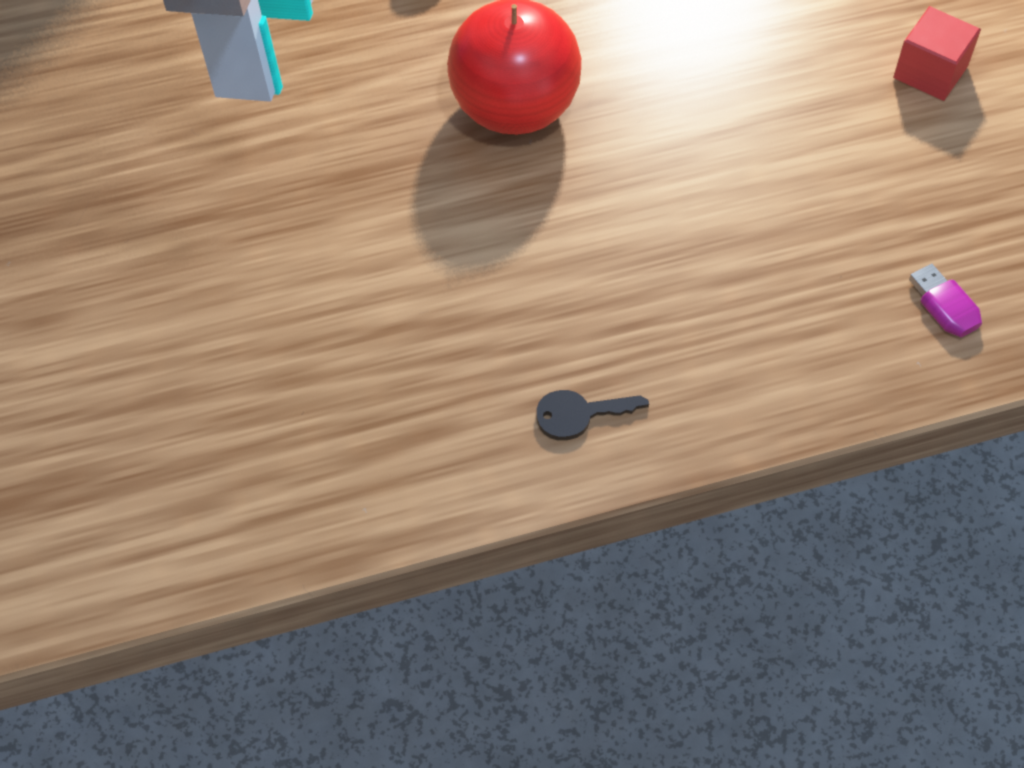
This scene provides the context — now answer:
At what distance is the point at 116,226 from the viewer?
71.7cm

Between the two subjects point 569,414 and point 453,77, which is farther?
point 453,77

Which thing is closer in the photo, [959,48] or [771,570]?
[959,48]

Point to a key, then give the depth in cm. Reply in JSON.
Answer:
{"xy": [579, 412], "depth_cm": 66.0}

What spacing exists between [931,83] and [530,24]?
0.198 metres

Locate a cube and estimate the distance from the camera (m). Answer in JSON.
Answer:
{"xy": [936, 53], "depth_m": 0.733}

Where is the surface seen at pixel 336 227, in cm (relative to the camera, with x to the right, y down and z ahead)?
(-8.1, -7.2, 71.6)

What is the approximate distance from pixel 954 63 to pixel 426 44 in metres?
0.254

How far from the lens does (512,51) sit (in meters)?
0.698

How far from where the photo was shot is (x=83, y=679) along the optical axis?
62.6 cm

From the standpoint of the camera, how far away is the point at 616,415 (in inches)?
26.11

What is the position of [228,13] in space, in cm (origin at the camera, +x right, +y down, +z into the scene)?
(-9.7, -12.6, 53.2)

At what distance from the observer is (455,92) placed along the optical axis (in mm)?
721

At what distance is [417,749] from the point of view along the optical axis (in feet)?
5.078

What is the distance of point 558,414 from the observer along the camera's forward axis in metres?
0.660

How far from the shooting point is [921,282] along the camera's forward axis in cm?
69.0

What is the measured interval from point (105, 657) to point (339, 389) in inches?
5.80

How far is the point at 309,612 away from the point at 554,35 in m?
0.279

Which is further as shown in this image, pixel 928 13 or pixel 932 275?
pixel 928 13
